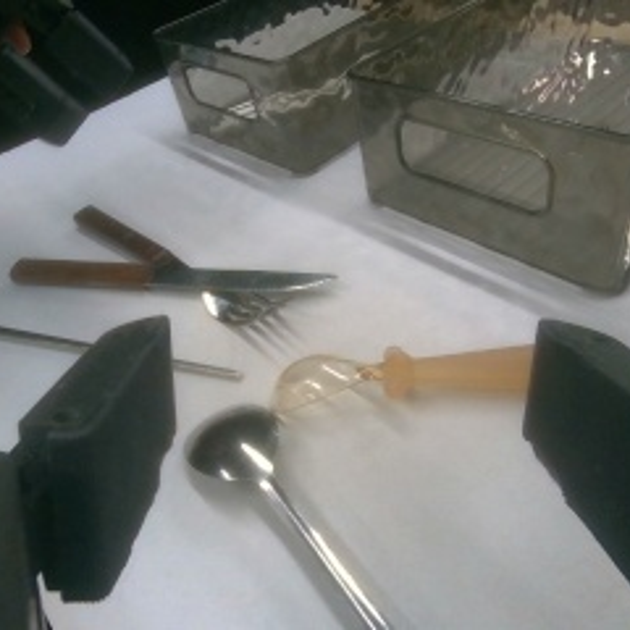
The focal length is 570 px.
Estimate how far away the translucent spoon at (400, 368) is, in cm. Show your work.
True size ≈ 1.9 cm
Edge pixels: (399, 349), (403, 396)
Apparent size = √((403 − 399)² + (396 − 349)²) = 47 px
Depth = focal length × true size / apparent size = 570 × 1.9 / 47 = 23.0 cm
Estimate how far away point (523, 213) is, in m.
0.25
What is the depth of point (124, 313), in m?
0.31
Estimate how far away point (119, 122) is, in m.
0.50
